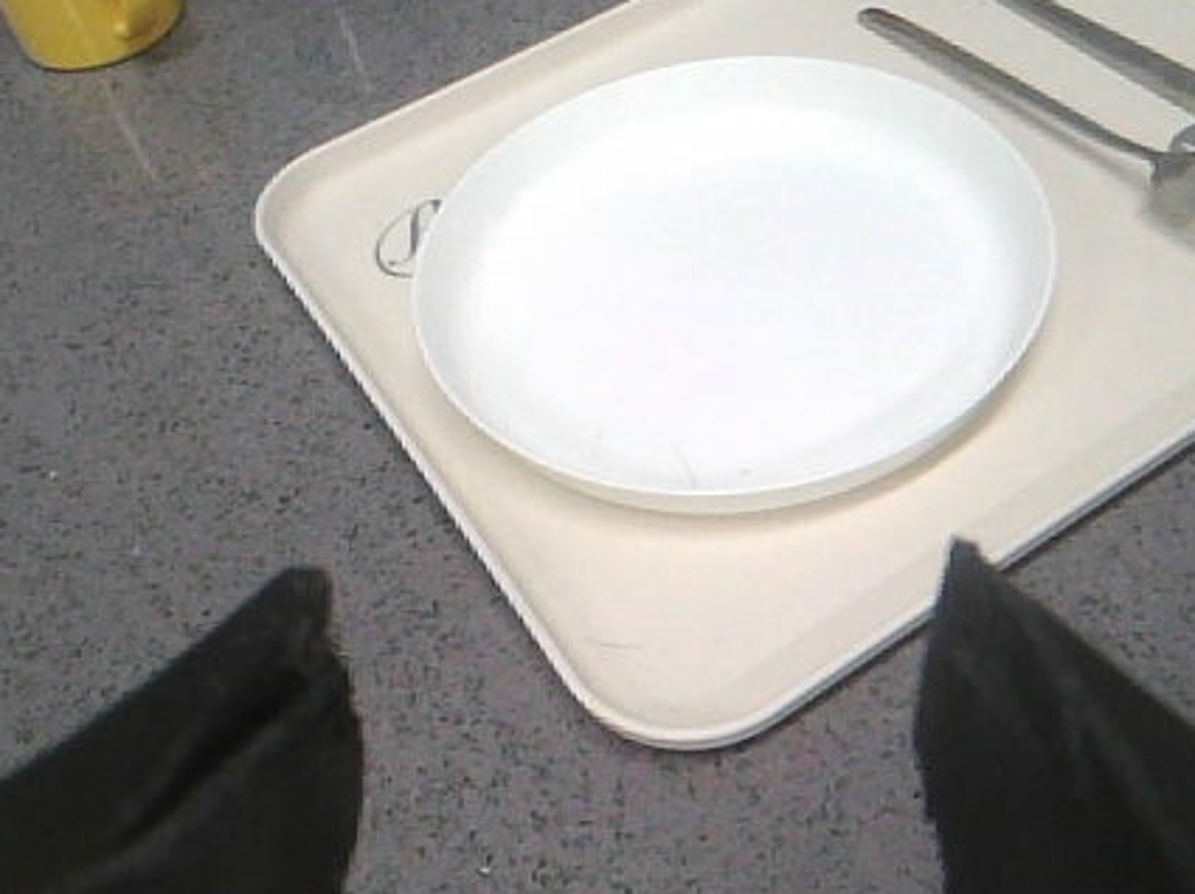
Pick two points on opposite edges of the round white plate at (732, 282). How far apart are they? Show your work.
True size ≈ 18.0 cm
Edges: (414, 283), (1050, 283)
Size in pixels = 1050 - 414 = 636 px
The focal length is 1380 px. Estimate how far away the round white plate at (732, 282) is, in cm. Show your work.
Depth = focal length × true size / size in pixels = 1380 × 18.0 / 636 = 39.1 cm
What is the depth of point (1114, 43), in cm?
46.3
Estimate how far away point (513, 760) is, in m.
0.32
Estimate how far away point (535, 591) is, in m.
0.34
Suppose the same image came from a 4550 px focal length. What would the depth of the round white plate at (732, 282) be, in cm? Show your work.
Depth = focal length × true size / size in pixels = 4550 × 18.0 / 636 = 128.8 cm
